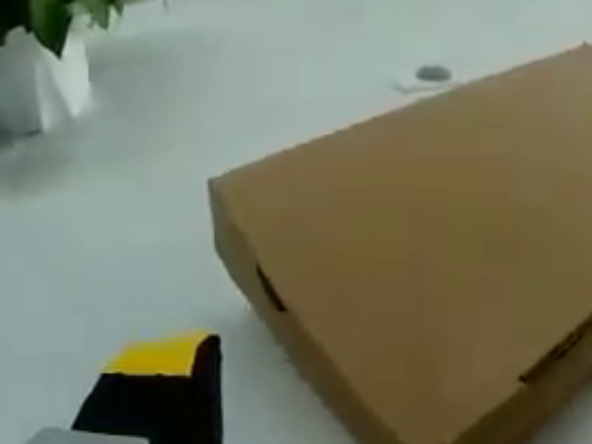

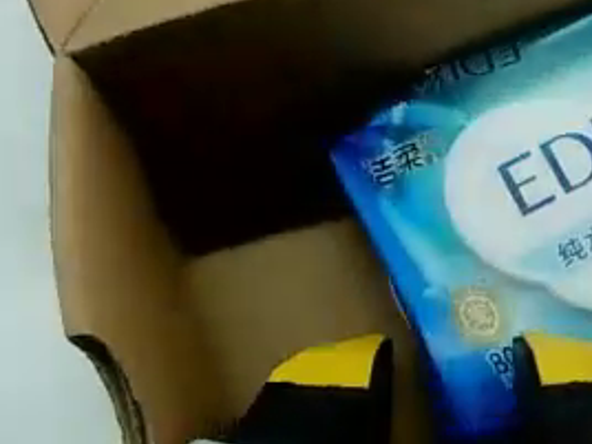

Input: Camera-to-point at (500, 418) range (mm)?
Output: 111 millimetres
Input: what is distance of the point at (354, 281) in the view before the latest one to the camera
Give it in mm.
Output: 159 millimetres
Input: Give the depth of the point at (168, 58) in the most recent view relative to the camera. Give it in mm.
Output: 106 millimetres
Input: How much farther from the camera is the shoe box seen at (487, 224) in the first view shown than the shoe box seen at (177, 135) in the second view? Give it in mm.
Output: 36 millimetres
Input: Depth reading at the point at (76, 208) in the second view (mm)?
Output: 86 millimetres
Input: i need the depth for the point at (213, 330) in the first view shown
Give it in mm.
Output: 268 millimetres
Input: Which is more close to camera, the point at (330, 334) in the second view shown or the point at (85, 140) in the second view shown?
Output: The point at (85, 140) in the second view shown
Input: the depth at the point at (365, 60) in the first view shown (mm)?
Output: 525 millimetres
